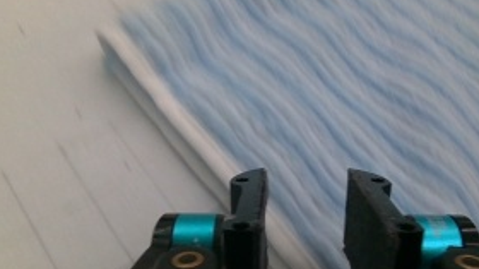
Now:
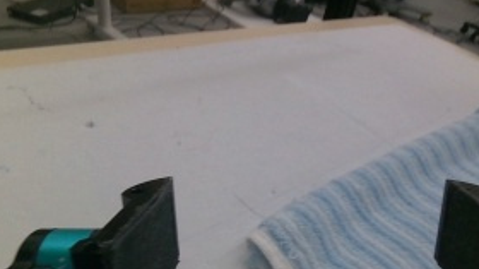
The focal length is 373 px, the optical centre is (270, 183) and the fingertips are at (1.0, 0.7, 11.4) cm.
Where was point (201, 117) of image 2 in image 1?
out of view
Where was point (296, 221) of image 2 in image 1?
[159, 14]
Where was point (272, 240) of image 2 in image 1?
[122, 28]
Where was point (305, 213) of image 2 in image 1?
[174, 7]
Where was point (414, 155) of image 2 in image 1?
out of view
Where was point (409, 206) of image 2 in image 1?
[320, 4]
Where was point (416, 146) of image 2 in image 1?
out of view
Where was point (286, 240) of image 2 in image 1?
[142, 30]
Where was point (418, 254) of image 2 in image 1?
[313, 58]
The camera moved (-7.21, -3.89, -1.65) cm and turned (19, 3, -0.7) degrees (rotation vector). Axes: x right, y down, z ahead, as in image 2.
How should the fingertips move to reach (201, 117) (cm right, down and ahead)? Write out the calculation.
In image 1: out of view, so can't triangulate
Depth by eye ≈ 27.3 cm
Right of the camera = (x - centre x) · depth / focal length = (201 - 270) · 27.3 / 373 = -5.1 cm
Down from the camera = (y - centre y) · depth / focal length = (117 - 183) · 27.3 / 373 = -4.8 cm
From the fingertips = (right, down, depth) - fingertips = (-5.1, -4.8, 27.3) - (1.0, 0.7, 11.4) = (-6.1, -5.5, 15.9) cm
Between the fingers? no
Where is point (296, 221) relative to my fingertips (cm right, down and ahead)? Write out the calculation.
In image 1: (159, 14)
Lens distortion: small
With the camera's turn undone = (159, 14) rotated by (-19, -3, 0.7) degrees = (149, 145)
Parallax in x = 149 - 296 = -147 px
Pixels from centre = 149 - 270 = -121 px
Depth = (focal length · move right - pixels from centre · move ahead) / parallax = (373 · (-7.21) - (-121) · (-1.65)) / (-147) = (-2689.33 - 199.65) / (-147) = -2888.98 / (-147) = 19.7 cm
Right of the camera = (x - centre x) · depth / focal length = (296 - 270) · 19.7 / 373 = 1.4 cm
Down from the camera = (y - centre y) · depth / focal length = (221 - 183) · 19.7 / 373 = 2.0 cm
From the fingertips = (right, down, depth) - fingertips = (1.4, 2.0, 19.7) - (1.0, 0.7, 11.4) = (0.4, 1.3, 8.3) cm
Between the fingers? no
